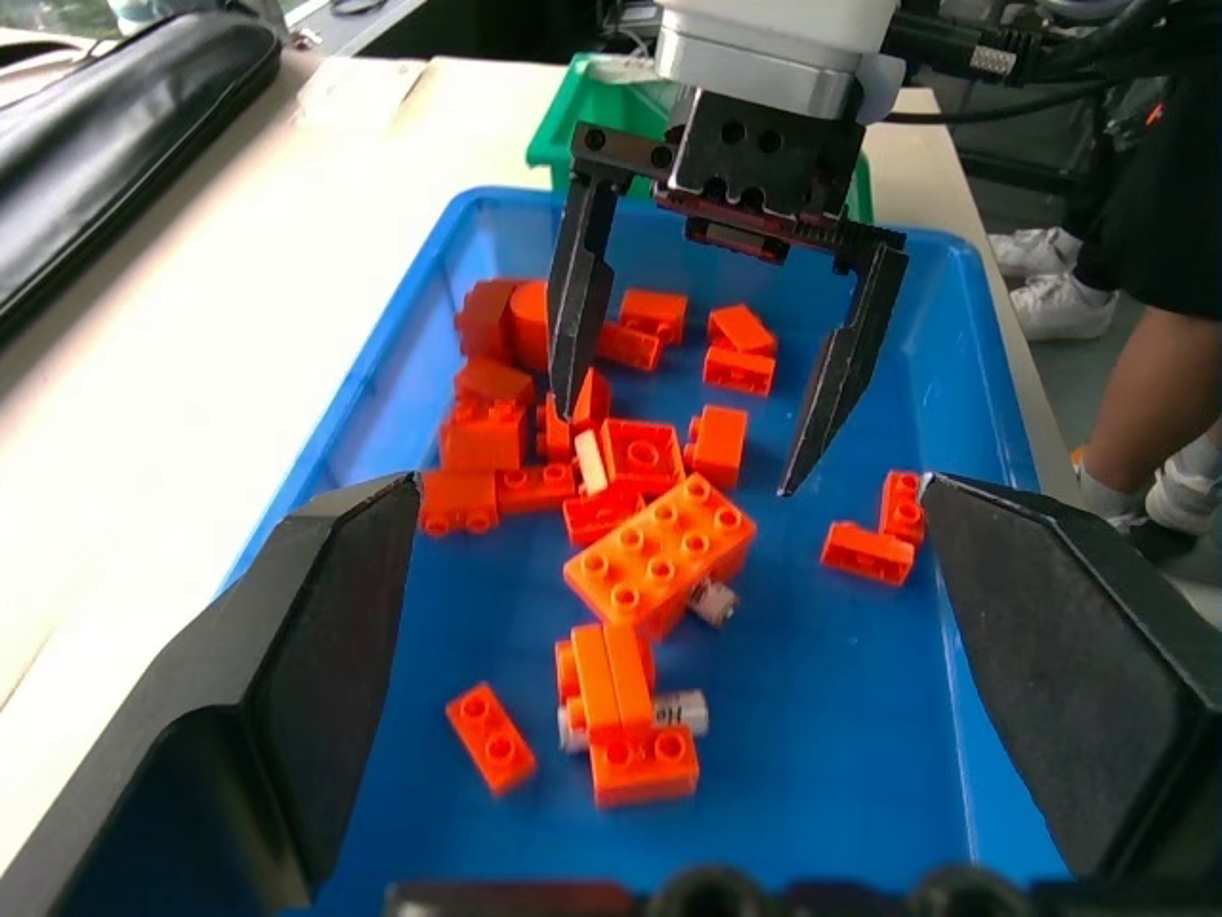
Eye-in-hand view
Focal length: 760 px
Q1. Guess how far the orange brick near [493, 744] is from the lens.
(A) 15 cm
(B) 22 cm
(C) 34 cm
(D) 52 cm
A1. (B) 22 cm

Q2. what length is the orange brick near [493, 744]
Use centimetres. Round it.
A2. 3 cm

Q3. 2.8 cm wide hole, the orange brick near [493, 744] pass or not
(A) Yes
(B) No
A3. (A) Yes

Q4. How much distance separates the camera from the shallow blue plastic bin near [854, 763]?
(A) 23 cm
(B) 36 cm
A4. (A) 23 cm

